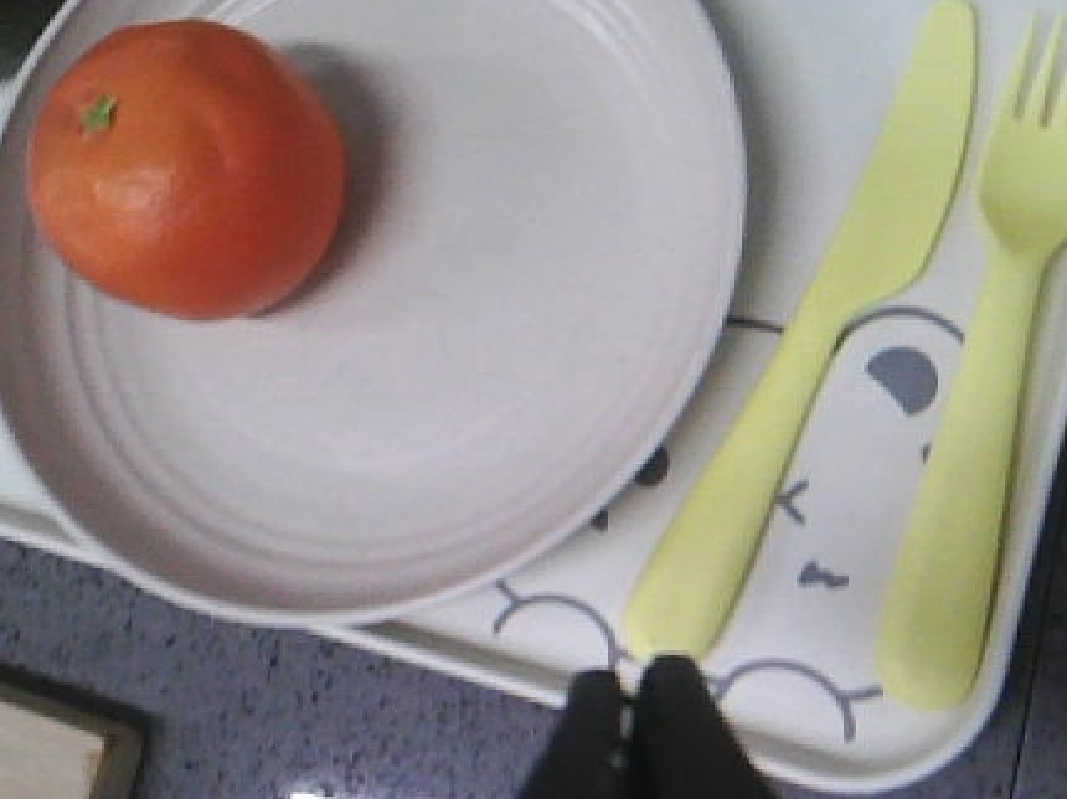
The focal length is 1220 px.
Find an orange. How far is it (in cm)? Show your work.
Position in the image: (184, 155)
Endpoints: (142, 306), (234, 28)
Size in the image = sqrt((234 - 142)**2 + (306 - 28)**2) = 293 px
Actual size ~ 6.7 cm
Depth = focal length * actual size / size in the image = 1220 * 6.7 / 293 = 27.9 cm
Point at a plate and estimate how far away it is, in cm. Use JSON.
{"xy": [351, 452], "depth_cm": 30.9}
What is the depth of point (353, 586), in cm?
29.0
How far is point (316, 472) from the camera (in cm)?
31.1
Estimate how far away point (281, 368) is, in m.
0.318
